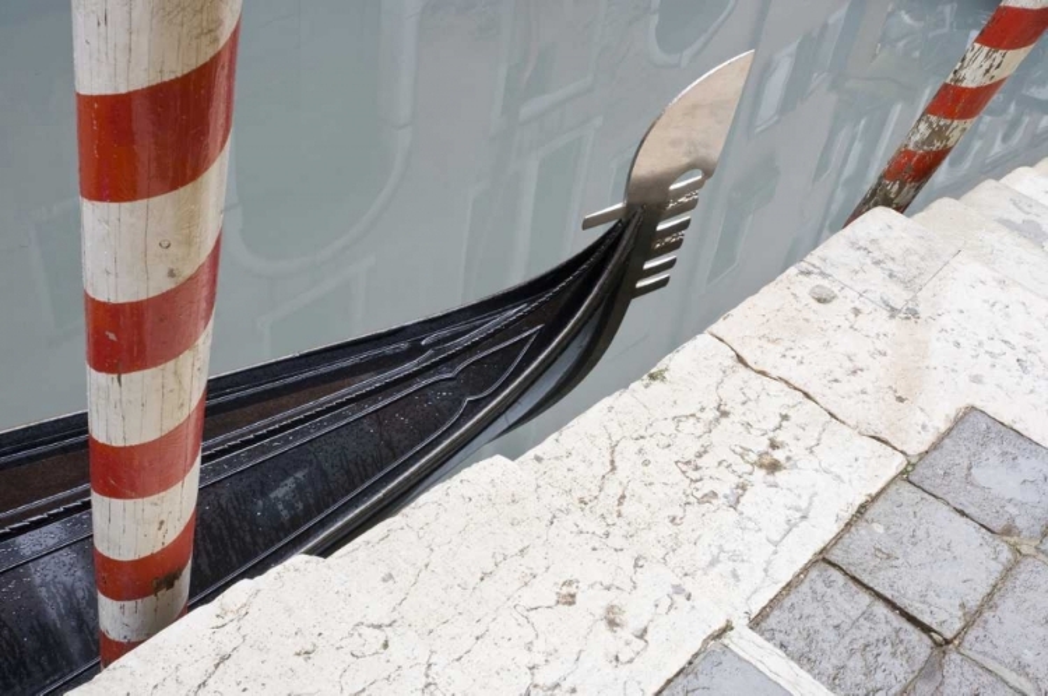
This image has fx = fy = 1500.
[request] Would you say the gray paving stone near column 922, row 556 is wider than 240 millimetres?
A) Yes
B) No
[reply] A)
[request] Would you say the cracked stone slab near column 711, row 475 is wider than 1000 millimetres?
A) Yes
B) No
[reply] B)
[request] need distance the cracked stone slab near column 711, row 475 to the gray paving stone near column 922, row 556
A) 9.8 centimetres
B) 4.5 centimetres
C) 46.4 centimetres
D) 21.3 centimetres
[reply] C)
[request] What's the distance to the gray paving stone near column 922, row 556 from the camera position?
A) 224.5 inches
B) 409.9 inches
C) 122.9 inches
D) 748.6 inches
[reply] C)
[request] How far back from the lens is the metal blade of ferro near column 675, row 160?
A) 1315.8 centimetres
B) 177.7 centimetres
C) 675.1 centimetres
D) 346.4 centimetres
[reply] D)
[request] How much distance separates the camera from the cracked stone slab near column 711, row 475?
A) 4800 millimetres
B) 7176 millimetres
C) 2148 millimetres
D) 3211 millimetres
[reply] D)
